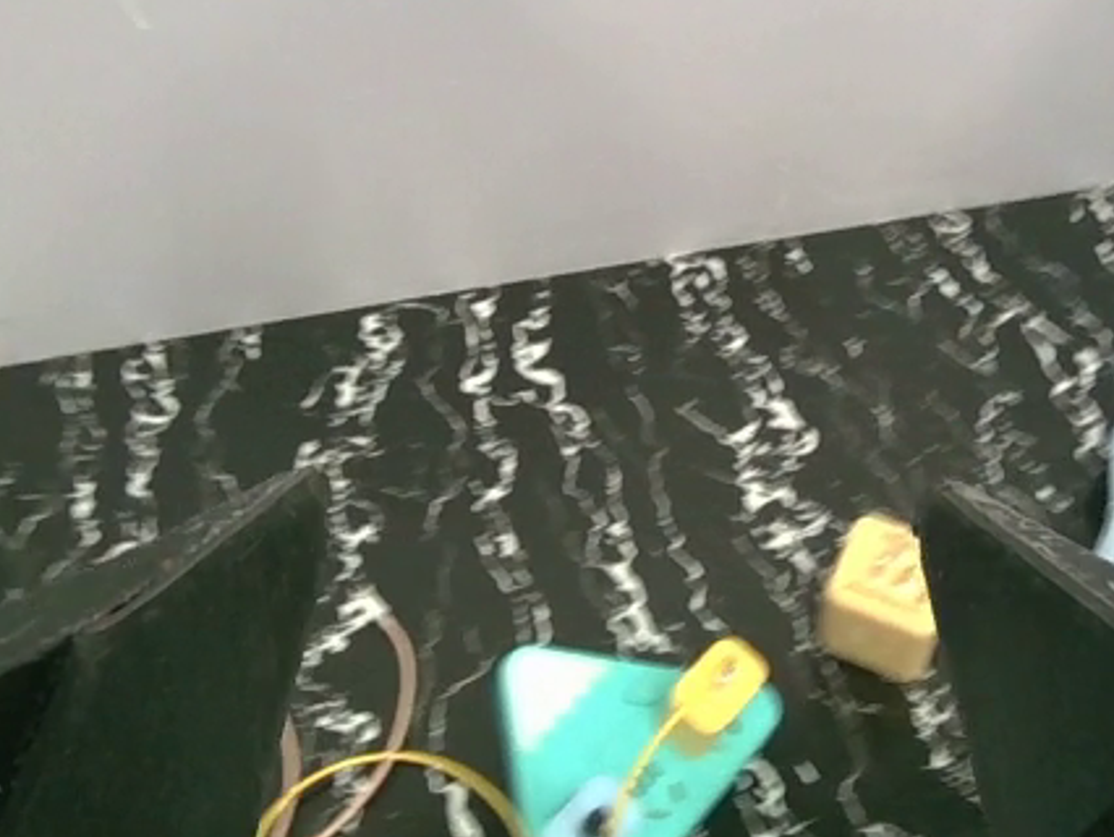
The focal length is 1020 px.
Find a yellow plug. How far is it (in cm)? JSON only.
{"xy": [723, 683], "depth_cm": 45.4}
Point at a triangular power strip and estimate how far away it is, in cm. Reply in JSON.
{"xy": [581, 712], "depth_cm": 48.1}
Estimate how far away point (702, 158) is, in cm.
73.8
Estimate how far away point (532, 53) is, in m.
0.651
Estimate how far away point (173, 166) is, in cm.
64.5
